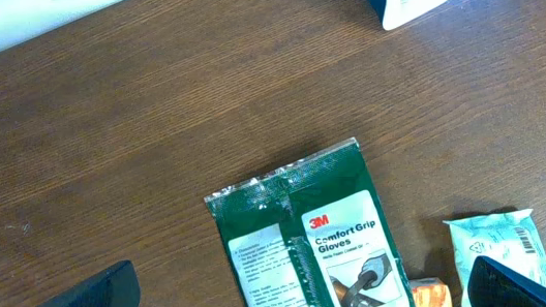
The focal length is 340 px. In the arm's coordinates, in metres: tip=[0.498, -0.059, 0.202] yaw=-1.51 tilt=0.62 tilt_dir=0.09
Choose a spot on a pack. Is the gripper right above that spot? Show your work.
Pack: pixel (315, 261)
Where the gripper would land: (308, 237)
Offset right in the picture: about 0.006 m
Offset up in the picture: about -0.018 m
Picture right, in the arm's axes = (cos(yaw), sin(yaw)) = (cos(-1.51), sin(-1.51)) = (0.061, -0.998)
Picture up, in the arm's axes = (-sin(yaw), cos(yaw)) = (0.998, 0.061)
Move = offset right * picture right + offset up * picture up = 0.006 * (0.061, -0.998) + (-0.018) * (0.998, 0.061) = (-0.018, -0.007) m
Target = tip + move = (0.498, -0.059) + (-0.018, -0.007) = (0.480, -0.066) m
Distance to move = sqrt((-0.018)^2 + (-0.007)^2) = 0.019 m
Lined up (within 0.02 m)? 0.019 < 0.02, so yes
